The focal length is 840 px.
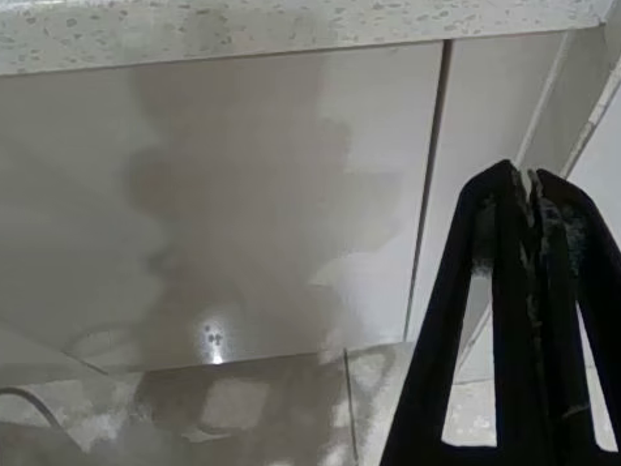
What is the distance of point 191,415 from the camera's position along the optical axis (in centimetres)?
111.3

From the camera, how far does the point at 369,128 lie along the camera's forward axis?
437 millimetres

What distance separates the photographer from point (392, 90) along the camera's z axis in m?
0.40

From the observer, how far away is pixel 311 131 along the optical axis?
0.44 m

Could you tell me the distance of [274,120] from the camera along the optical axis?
16.69 inches

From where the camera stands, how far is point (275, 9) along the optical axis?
291 mm

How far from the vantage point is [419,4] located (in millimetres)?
291

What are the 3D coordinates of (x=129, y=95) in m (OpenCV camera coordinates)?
(-0.078, -0.061, 0.392)

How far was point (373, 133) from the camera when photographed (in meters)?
0.44

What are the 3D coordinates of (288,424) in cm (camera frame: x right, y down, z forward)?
(-2.3, 24.4, 109.5)

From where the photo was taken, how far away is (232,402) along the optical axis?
3.635ft
